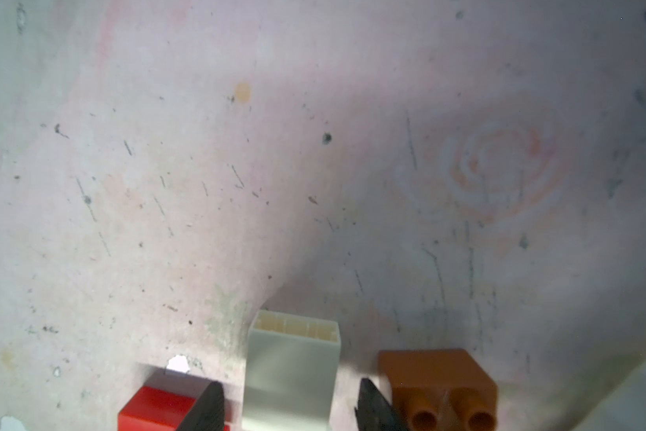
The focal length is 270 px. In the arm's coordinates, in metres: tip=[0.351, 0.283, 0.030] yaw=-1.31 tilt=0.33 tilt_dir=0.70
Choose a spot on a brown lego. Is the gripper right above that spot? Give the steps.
Brown lego: at (437, 384)
Going straight down, the gripper lands at: (282, 392)
Offset right in the picture ≈ 0.050 m
Offset up in the picture ≈ 0.008 m
Picture right, in the arm's axes = (cos(yaw), sin(yaw)) = (cos(-1.31), sin(-1.31)) = (0.258, -0.966)
Picture up, in the arm's axes = (-sin(yaw), cos(yaw)) = (0.966, 0.258)
Move = offset right · picture right + offset up · picture up = 0.050 · (0.258, -0.966) + 0.008 · (0.966, 0.258) = (0.021, -0.046) m
Target = tip + move = (0.351, 0.283) + (0.021, -0.046) = (0.372, 0.237) m
Length of the move = √(0.021² + (-0.046)²) = 0.051 m
Lined up (within 0.02 m)? 0.051 ≥ 0.02, so no
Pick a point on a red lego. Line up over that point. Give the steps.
Red lego: at (155, 424)
Going straight down, the gripper lands at: (282, 392)
Offset right in the picture ≈ -0.050 m
Offset up in the picture ≈ -0.018 m
Picture right, in the arm's axes = (cos(yaw), sin(yaw)) = (cos(-1.31), sin(-1.31)) = (0.258, -0.966)
Picture up, in the arm's axes = (-sin(yaw), cos(yaw)) = (0.966, 0.258)
Move = offset right · picture right + offset up · picture up = -0.050 · (0.258, -0.966) + (-0.018) · (0.966, 0.258) = (-0.030, 0.044) m
Target = tip + move = (0.351, 0.283) + (-0.030, 0.044) = (0.321, 0.327) m
Length of the move = √((-0.030)² + 0.044²) = 0.053 m
Lined up before moving (within 0.02 m)? 0.053 ≥ 0.02, so no
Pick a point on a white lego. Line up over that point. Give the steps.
White lego: at (291, 379)
Going straight down, the gripper lands at: (282, 392)
Offset right in the picture ≈ 0.003 m
Offset up in the picture ≈ 0.006 m
Picture right, in the arm's axes = (cos(yaw), sin(yaw)) = (cos(-1.31), sin(-1.31)) = (0.258, -0.966)
Picture up, in the arm's axes = (-sin(yaw), cos(yaw)) = (0.966, 0.258)
Move = offset right · picture right + offset up · picture up = 0.003 · (0.258, -0.966) + 0.006 · (0.966, 0.258) = (0.007, -0.001) m
Target = tip + move = (0.351, 0.283) + (0.007, -0.001) = (0.358, 0.282) m
Length of the move = √(0.007² + (-0.001)²) = 0.007 m
Lined up before moving (within 0.02 m)? 0.007 < 0.02, so yes
